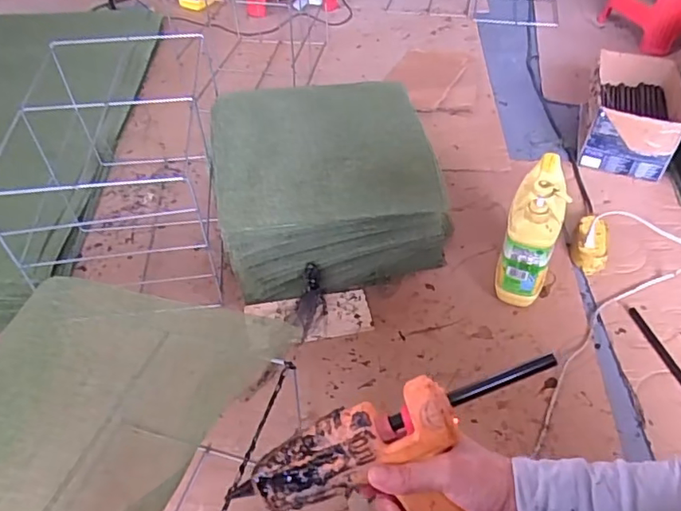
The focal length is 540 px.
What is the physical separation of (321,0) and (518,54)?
0.623 m

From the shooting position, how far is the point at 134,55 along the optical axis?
1300 millimetres

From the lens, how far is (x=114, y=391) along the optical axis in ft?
1.632

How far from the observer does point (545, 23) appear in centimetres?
163.9

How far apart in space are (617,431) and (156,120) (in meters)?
1.123

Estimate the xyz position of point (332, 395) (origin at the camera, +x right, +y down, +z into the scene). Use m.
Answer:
(-0.011, 0.200, 0.786)

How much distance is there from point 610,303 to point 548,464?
0.590 m

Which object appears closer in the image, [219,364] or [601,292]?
[219,364]

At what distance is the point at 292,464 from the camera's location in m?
0.405

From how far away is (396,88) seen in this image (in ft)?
3.130

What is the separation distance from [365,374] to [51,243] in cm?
59.8

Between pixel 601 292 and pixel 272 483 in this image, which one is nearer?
pixel 272 483

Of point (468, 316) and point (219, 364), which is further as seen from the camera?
point (468, 316)

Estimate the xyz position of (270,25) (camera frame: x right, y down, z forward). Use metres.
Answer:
(-0.207, -0.681, 1.609)

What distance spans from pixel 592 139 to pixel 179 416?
97.8 centimetres

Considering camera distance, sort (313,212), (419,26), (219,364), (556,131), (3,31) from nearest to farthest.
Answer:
1. (219,364)
2. (313,212)
3. (556,131)
4. (3,31)
5. (419,26)

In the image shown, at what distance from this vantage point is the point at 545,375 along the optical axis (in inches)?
31.13

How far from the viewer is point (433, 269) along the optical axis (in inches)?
37.41

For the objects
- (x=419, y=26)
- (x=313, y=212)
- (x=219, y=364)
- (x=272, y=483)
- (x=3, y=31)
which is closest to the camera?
(x=272, y=483)

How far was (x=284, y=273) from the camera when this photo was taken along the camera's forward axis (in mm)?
874

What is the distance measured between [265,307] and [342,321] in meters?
0.126

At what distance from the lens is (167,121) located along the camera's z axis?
1291 millimetres

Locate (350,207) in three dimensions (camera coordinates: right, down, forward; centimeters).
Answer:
(1.5, -6.9, 78.4)
